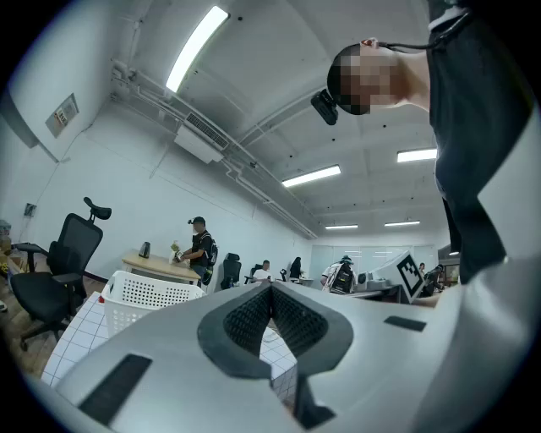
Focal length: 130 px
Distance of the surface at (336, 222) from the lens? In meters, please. 5.430m.
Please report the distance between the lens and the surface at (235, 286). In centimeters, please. 269.0cm.
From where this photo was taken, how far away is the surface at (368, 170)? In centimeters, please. 276.6cm.
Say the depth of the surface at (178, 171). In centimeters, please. 228.2cm.
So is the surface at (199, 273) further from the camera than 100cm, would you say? Yes.
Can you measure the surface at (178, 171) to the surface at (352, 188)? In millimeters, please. 4763mm.
